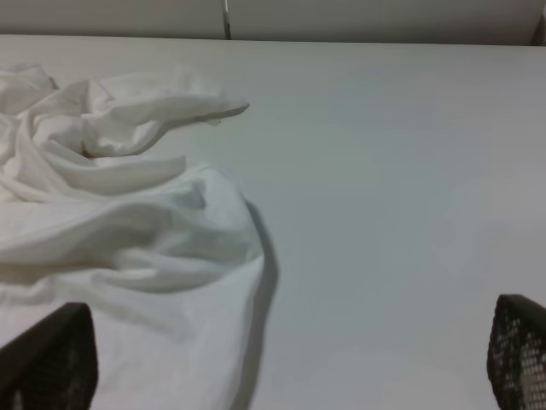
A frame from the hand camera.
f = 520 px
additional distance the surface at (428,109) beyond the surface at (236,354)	20.7 cm
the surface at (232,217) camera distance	44.5 cm
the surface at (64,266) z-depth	43.2 cm
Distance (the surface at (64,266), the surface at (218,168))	16.6 cm
